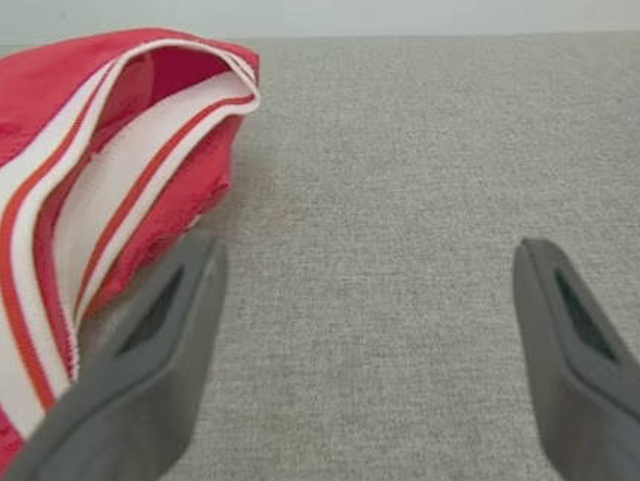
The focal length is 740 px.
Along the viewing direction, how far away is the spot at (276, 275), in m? 0.24 metres.
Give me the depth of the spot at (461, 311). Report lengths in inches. It's roughly 9 inches from the lens.
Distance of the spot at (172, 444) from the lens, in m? Approximately 0.09 metres.
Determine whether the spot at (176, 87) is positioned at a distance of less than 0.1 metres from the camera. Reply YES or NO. NO
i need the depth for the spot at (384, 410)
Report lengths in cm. 20 centimetres, roughly.
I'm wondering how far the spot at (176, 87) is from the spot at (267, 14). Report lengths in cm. 47 centimetres
